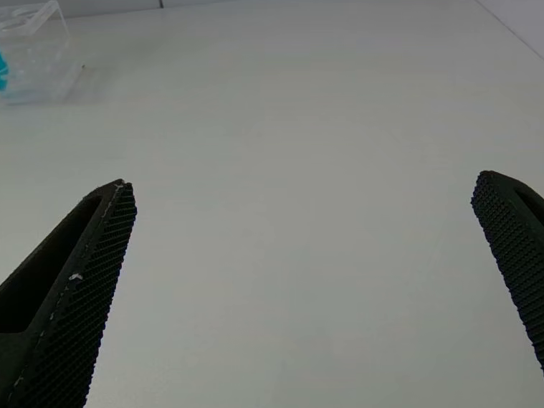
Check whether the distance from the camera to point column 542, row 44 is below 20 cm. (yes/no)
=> no
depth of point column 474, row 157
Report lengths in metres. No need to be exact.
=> 0.37
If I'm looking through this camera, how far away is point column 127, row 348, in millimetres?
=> 264
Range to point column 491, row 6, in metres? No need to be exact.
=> 0.58
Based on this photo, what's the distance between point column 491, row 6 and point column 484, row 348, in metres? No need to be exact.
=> 0.49
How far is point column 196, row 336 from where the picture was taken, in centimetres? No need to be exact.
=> 27
